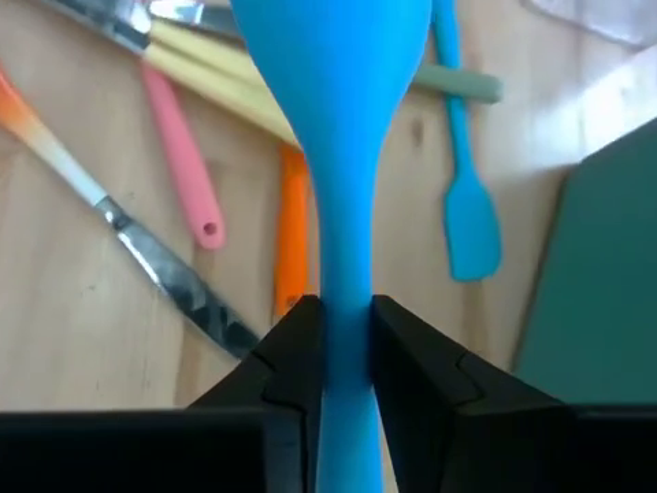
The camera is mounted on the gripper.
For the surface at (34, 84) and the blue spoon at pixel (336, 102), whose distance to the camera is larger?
surface at (34, 84)
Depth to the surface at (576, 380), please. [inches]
9.0
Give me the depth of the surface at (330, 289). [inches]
3.8
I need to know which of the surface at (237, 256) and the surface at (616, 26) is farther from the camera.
surface at (616, 26)
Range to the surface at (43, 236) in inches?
8.0
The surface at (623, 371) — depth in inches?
8.1
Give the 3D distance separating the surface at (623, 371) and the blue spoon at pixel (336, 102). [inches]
7.6
